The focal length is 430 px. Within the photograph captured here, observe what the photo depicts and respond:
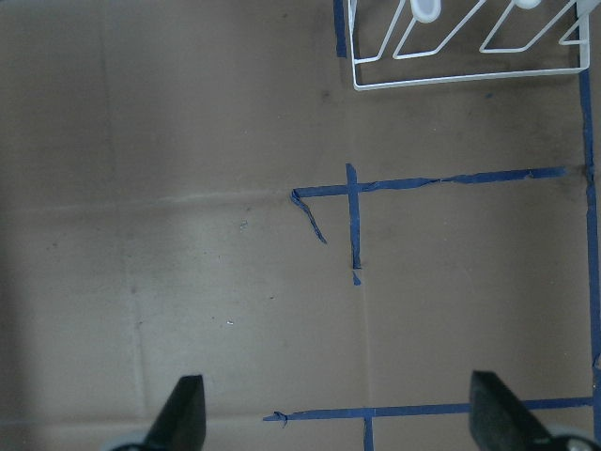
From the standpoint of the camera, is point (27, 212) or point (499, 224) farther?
point (27, 212)

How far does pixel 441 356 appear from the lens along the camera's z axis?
45.9cm

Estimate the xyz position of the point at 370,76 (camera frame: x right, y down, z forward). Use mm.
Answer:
(66, -150, 446)

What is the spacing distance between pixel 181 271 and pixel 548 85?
0.43 metres

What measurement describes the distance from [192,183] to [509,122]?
0.34 metres

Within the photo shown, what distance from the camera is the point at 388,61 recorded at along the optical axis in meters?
0.44

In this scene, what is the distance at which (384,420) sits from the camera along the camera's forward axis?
46.7 centimetres

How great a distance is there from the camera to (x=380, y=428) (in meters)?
0.47

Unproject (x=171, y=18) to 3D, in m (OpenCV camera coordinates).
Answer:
(-0.141, -0.215, 0.456)

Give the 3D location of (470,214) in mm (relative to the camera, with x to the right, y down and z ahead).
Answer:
(171, -8, 449)

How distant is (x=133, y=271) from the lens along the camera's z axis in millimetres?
474

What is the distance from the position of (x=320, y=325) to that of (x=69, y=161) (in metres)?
0.33

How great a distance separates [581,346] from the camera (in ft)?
1.48

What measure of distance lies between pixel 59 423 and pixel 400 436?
1.253ft

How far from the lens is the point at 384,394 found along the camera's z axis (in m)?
0.47

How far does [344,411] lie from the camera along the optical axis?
469 mm

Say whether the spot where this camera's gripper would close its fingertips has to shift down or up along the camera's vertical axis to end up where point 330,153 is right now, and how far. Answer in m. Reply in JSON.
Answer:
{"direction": "up", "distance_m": 0.132}

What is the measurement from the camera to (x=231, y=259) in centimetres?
46.7

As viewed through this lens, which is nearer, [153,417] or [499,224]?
[499,224]

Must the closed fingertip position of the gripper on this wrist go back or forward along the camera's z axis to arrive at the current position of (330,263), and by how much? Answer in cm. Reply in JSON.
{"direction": "forward", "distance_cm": 30.1}

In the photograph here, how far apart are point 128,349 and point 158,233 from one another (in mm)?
134

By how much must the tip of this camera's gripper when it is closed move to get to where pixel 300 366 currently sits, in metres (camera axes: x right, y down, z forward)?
(-0.017, 0.096, 0.310)

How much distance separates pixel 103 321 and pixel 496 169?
0.45 meters

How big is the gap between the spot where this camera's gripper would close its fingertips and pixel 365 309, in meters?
0.31

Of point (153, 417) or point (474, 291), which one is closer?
point (474, 291)
